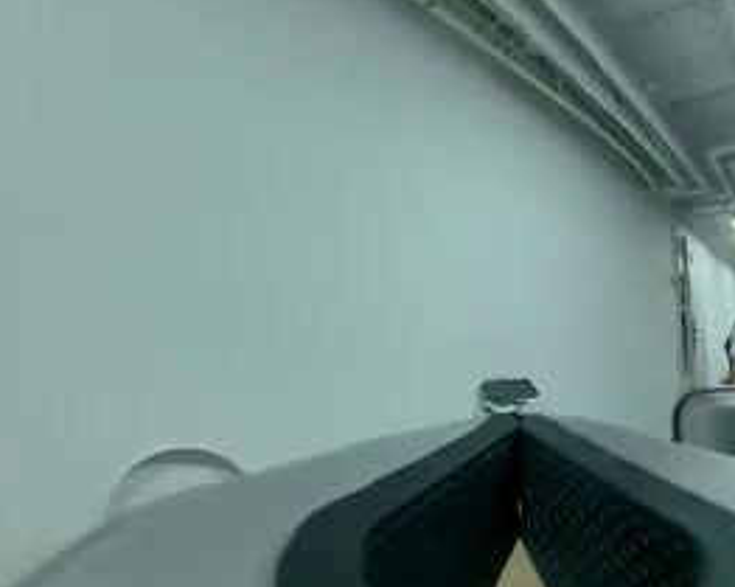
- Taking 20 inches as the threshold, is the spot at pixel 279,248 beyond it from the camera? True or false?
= True.
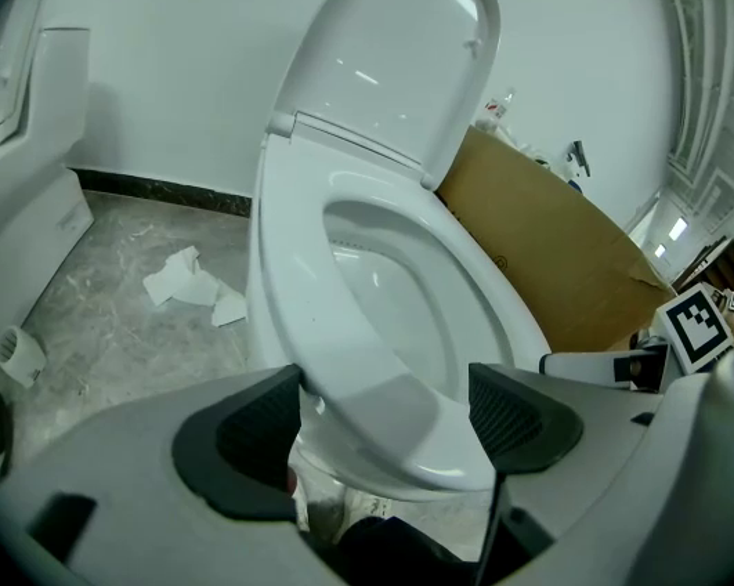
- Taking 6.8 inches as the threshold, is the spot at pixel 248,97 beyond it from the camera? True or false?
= True.
